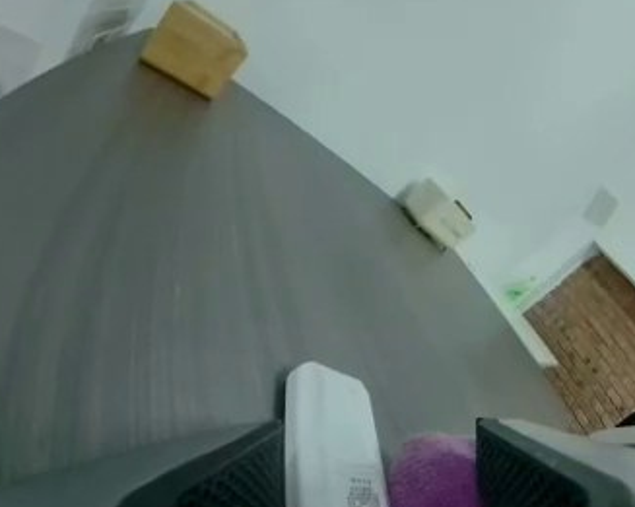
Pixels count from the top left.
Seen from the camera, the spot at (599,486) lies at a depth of twenty millimetres.
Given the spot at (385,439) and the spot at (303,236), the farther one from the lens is the spot at (303,236).
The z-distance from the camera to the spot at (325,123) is six hundred eighty-seven millimetres.
